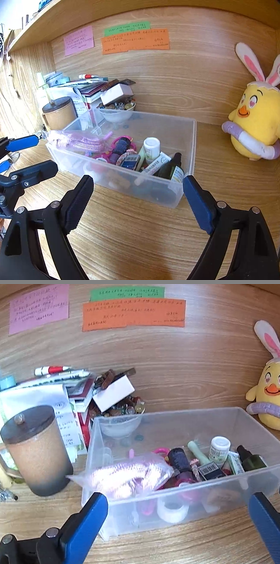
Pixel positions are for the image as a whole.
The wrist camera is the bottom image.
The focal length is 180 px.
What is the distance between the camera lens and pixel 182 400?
42.5 cm

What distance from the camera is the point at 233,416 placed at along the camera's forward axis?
30.3cm

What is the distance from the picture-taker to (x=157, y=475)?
144 mm

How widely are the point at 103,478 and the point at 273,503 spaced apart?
0.765 ft

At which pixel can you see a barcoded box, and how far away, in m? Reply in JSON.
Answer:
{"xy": [211, 472], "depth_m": 0.226}

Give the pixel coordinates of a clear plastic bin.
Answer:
(265, 465)

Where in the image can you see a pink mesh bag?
[131,474]

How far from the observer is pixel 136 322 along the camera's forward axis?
33.1 cm

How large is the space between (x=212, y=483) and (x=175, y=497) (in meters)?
0.037

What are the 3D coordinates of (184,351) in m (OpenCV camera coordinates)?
(0.089, -0.159, 0.371)

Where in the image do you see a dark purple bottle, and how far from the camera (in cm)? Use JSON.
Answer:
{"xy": [178, 459], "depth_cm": 24.5}

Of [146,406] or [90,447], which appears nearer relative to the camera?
[90,447]

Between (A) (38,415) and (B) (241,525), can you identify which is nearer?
(B) (241,525)

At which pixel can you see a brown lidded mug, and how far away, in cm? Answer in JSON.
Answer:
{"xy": [36, 451], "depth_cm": 20.7}

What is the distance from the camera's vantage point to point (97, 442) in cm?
25.0

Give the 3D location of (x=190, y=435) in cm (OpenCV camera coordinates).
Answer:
(8.8, 2.0, 31.5)

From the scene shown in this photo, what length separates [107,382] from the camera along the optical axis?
0.304 m

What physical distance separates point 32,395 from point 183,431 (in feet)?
0.833

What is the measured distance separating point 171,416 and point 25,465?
232 mm

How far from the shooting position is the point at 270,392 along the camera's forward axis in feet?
1.064

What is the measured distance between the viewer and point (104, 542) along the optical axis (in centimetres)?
18.1

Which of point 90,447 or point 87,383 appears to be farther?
point 87,383
